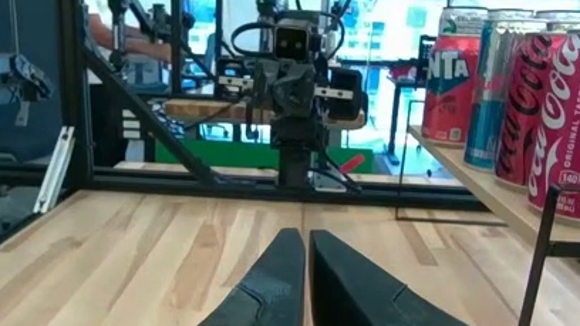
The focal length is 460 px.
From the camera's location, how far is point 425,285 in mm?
483

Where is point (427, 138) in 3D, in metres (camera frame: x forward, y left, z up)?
(0.566, -0.165, 0.029)

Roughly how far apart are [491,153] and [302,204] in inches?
12.70

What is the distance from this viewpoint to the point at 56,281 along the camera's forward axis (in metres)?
0.45

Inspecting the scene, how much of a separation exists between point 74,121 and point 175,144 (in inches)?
6.48

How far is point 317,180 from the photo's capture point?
2.527 feet

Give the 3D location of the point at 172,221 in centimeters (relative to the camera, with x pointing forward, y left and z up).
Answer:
(61.5, 15.9, -7.9)

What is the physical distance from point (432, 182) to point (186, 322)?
0.52 metres

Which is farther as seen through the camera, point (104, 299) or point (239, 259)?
point (239, 259)

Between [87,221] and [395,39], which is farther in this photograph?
[395,39]

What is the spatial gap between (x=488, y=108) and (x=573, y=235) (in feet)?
0.56

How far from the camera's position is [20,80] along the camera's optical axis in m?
0.97

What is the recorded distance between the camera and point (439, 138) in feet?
1.80

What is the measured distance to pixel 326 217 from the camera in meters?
0.66

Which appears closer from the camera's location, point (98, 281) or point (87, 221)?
point (98, 281)

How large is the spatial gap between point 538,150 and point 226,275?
1.019 ft

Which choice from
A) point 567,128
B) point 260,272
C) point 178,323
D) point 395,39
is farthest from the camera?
point 395,39

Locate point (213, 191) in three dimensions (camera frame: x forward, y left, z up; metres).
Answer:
(0.729, 0.121, -0.045)

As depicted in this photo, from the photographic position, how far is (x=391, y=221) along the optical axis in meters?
0.66

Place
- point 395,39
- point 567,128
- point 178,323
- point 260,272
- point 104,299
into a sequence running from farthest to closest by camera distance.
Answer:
point 395,39 → point 104,299 → point 178,323 → point 567,128 → point 260,272

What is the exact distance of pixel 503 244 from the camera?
1.954ft

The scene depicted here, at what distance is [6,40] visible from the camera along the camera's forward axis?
9.630 ft

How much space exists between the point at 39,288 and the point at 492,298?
449 mm
